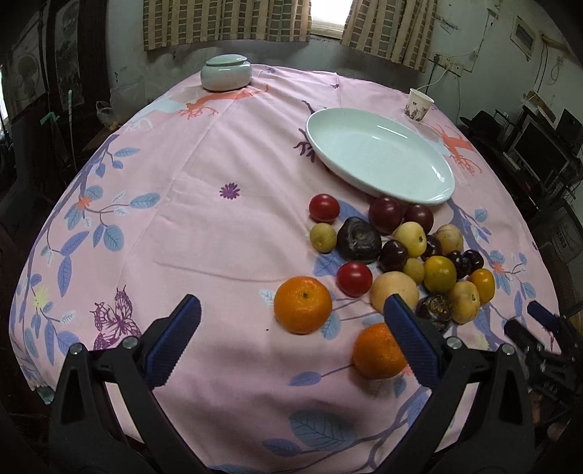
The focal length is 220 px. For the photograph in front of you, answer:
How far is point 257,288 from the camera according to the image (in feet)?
0.626

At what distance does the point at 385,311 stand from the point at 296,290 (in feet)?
0.235

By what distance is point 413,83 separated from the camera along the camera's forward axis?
0.941m

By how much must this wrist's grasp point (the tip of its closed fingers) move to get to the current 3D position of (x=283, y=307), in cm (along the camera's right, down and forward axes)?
(-0.5, 2.1, 2.7)

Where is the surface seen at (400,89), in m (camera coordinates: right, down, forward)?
(0.633, -0.821, 0.989)

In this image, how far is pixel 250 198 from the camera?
0.255 m

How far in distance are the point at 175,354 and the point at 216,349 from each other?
0.088 metres

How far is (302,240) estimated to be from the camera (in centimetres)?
22.5

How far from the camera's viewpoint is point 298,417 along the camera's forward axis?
11.7 centimetres

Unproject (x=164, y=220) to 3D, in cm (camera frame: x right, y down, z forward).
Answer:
(-14.0, -1.2, 22.1)

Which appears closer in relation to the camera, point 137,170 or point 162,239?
point 162,239

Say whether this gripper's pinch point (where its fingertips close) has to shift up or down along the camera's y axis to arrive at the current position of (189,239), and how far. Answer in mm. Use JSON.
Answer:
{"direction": "up", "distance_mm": 26}

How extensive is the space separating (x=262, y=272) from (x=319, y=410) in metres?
0.128

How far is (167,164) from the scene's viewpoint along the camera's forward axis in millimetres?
274

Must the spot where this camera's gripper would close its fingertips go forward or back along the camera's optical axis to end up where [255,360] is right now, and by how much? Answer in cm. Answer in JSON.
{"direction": "forward", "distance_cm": 2.1}

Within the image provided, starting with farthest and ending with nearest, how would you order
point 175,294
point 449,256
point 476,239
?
point 476,239 → point 449,256 → point 175,294

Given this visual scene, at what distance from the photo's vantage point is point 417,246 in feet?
0.667

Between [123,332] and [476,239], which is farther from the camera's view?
[476,239]

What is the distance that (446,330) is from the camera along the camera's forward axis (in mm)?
173

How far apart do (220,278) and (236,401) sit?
10.9 cm

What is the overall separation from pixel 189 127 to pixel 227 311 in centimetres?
33.0

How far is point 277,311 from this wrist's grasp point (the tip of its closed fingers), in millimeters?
41

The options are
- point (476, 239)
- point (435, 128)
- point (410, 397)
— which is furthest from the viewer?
point (435, 128)

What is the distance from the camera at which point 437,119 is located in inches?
21.09

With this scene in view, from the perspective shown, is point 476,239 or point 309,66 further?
point 309,66

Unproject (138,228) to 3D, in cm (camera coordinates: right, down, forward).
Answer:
(-17.1, -0.4, 20.9)

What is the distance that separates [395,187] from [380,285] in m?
0.170
